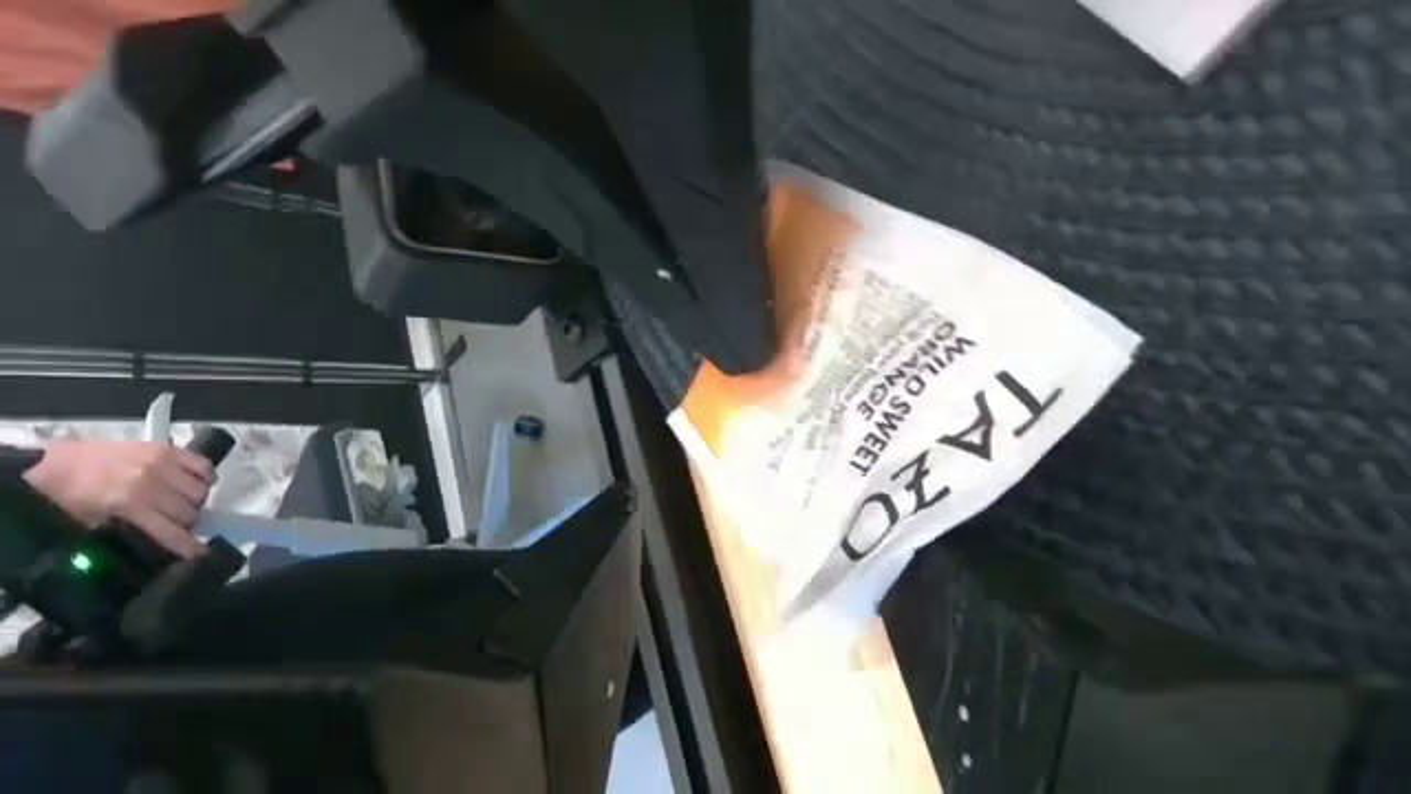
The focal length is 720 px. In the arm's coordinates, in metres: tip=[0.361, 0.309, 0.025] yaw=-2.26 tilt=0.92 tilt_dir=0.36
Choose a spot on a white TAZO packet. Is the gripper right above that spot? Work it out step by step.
White TAZO packet: pixel (949, 362)
Where the gripper would land: (848, 511)
Gap right in the image ≈ 0.017 m
Gap up in the image ≈ 0.025 m
Image right, in the arm's axes = (cos(yaw), sin(yaw)) = (cos(-2.26), sin(-2.26)) = (-0.636, -0.772)
Image up, in the arm's axes = (-sin(yaw), cos(yaw)) = (0.772, -0.636)
Move = gap right × image right + gap up × image up = 0.017 × (-0.636, -0.772) + 0.025 × (0.772, -0.636) = (0.008, -0.029) m
Goal = tip + move = (0.361, 0.309) + (0.008, -0.029) = (0.369, 0.280) m
Distance to move = √(0.008² + (-0.029)²) = 0.030 m
Lined up (within 0.02 m)? 0.030 ≥ 0.02, so no
